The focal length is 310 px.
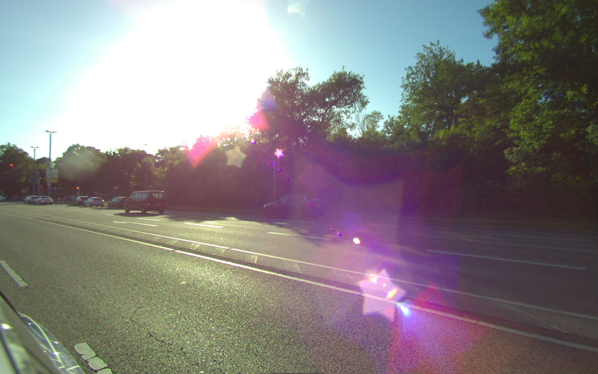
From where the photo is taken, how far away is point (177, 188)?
53313mm

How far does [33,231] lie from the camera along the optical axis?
13.4m

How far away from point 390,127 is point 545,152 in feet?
99.0

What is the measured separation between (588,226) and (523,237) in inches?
208

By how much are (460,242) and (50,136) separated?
7924 centimetres

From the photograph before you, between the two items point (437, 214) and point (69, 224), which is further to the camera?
point (437, 214)

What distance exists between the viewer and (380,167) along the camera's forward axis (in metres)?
25.1

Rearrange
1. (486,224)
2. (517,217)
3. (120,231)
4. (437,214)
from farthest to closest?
(437,214)
(517,217)
(486,224)
(120,231)

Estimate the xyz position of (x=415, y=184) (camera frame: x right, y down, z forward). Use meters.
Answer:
(9.22, -0.09, 23.75)

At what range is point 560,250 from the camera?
8.44 meters

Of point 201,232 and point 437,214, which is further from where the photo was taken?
point 437,214

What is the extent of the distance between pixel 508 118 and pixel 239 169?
83.6 ft

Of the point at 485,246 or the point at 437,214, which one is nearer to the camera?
the point at 485,246

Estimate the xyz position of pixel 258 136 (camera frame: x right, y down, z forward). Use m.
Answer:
(-4.00, -5.25, 34.41)

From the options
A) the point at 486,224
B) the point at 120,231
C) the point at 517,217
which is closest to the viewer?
the point at 120,231

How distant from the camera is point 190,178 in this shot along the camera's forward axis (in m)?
51.6

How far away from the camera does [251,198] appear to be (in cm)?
3627

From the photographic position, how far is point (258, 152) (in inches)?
1411

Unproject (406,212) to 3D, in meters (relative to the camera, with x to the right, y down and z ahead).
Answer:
(8.72, 1.98, 24.03)

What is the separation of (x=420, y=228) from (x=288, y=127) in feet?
65.6

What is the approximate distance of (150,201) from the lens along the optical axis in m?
25.5

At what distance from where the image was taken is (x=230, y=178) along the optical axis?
36.3 meters

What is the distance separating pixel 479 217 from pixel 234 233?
54.7 ft
